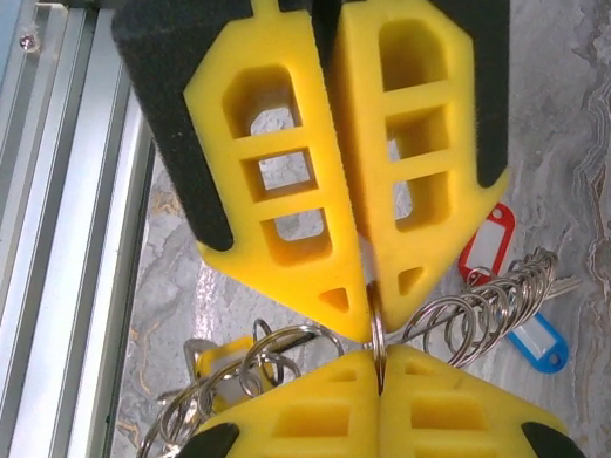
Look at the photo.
Suppose the robot wants the keys at <489, 240> dead centre in its view. Should it rotate the camera right or left?
Answer: right
If the photo is cropped starting at the lower edge, would the keys at <489, 240> be removed before the blue tag at <543, 346>?
Answer: no
If the gripper must move toward the blue tag at <543, 346>, should it shift right or left in this view?
Answer: right
